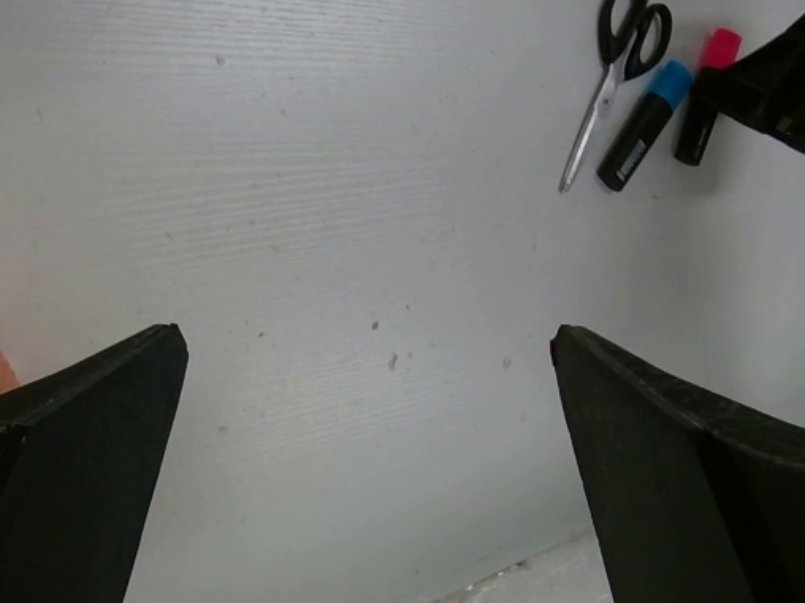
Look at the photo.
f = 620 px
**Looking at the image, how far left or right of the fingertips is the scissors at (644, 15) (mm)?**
Right: 186 mm.

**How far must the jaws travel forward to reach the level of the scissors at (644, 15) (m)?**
0.334 m.

